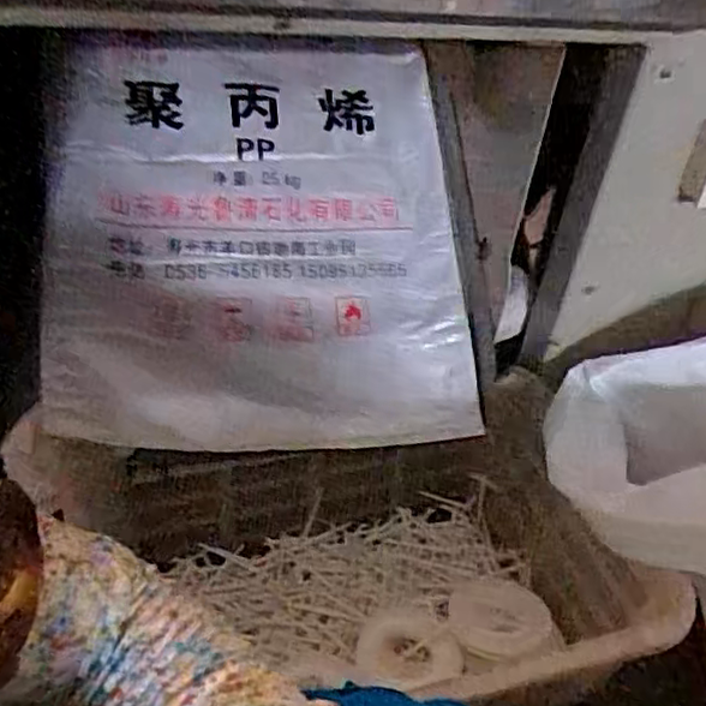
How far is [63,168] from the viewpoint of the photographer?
1049 millimetres

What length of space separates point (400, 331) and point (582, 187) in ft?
1.010

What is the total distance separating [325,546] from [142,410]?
1.164ft

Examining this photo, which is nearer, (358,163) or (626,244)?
(626,244)

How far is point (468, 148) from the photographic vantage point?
1202 millimetres

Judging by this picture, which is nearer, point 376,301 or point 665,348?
point 665,348

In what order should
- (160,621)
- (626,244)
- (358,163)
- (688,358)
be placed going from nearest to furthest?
1. (160,621)
2. (688,358)
3. (626,244)
4. (358,163)

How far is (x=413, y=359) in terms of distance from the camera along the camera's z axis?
108.6 centimetres

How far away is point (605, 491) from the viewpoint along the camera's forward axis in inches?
34.60

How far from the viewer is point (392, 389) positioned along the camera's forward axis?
3.489 ft

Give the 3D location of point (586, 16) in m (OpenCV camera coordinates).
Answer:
(0.218, -0.314, 0.738)

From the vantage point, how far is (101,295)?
1017 millimetres

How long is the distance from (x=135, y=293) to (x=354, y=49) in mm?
504

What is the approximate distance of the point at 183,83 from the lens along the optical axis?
115.7 centimetres

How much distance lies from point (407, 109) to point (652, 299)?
471 millimetres

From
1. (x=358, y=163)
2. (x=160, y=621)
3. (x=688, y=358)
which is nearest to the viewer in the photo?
(x=160, y=621)

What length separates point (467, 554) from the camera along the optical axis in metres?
1.160

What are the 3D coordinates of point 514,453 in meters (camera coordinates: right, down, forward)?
(0.237, 0.147, 1.133)

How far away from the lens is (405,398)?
1.060 m

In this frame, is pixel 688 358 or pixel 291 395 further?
pixel 291 395

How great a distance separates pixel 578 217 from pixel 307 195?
0.388 m

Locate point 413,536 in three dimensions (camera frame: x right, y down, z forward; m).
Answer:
(0.093, 0.280, 1.178)

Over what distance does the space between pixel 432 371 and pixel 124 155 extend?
0.518 meters
